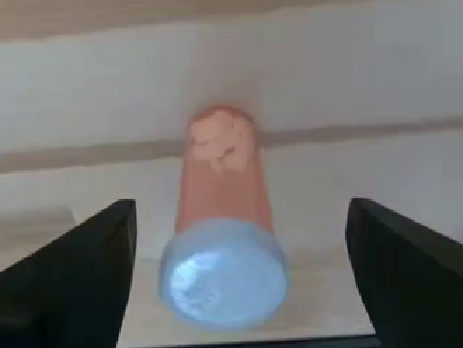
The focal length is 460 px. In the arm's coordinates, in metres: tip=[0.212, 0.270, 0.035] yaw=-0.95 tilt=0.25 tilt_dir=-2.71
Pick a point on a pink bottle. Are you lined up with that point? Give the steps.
Pink bottle: at (222, 274)
Going straight down, the gripper lands at: (243, 216)
Gap right in the image ≈ -0.005 m
Gap up in the image ≈ 0.003 m
Image right, in the arm's axes = (cos(yaw), sin(yaw)) = (cos(-0.95), sin(-0.95)) = (0.582, -0.813)
Image up, in the arm's axes = (-sin(yaw), cos(yaw)) = (0.813, 0.582)
Move = gap right × image right + gap up × image up = -0.005 × (0.582, -0.813) + 0.003 × (0.813, 0.582) = (0.000, 0.006) m
Target = tip + move = (0.212, 0.270) + (0.000, 0.006) = (0.212, 0.276) m
Distance to move = √(0.000² + 0.006²) = 0.006 m
Lined up (within 0.02 m)? 0.006 < 0.02, so yes
